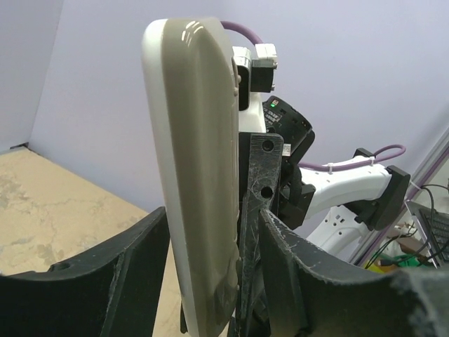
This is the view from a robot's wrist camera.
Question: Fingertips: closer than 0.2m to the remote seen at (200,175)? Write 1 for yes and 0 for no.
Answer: 1

